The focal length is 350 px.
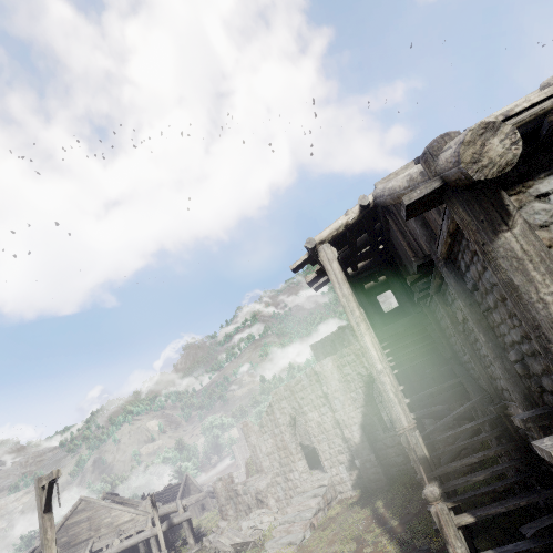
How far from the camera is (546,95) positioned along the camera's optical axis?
4370 millimetres

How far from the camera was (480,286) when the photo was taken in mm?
5171

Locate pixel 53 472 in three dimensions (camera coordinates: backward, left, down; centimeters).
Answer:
(-883, 558, 493)

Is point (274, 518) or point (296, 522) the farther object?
point (274, 518)

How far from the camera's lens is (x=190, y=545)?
84.2 feet

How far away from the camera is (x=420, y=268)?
6.99 m

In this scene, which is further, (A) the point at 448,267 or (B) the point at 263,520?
(B) the point at 263,520

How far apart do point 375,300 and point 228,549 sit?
1724 cm

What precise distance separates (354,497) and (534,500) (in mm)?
16144

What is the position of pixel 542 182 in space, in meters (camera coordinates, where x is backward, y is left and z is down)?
(-3.92, -2.94, -1.04)

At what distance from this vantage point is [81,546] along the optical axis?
2587 cm

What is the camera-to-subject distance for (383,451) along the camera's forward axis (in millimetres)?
19060

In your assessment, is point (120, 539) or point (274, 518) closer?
point (274, 518)

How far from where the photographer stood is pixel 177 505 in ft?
91.4

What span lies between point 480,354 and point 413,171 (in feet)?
13.9

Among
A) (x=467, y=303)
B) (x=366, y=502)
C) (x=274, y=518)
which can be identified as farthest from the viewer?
(x=274, y=518)

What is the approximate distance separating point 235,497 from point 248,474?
45.1 feet

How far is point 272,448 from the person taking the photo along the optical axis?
24.4 metres

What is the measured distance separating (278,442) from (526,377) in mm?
21798

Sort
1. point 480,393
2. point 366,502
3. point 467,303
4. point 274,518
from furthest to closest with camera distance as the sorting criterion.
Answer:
point 274,518 → point 366,502 → point 480,393 → point 467,303

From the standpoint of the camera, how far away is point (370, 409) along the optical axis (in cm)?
1969

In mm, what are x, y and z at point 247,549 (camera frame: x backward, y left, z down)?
(-19924, 1635, 15525)

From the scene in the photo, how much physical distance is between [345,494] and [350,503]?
1.51 metres
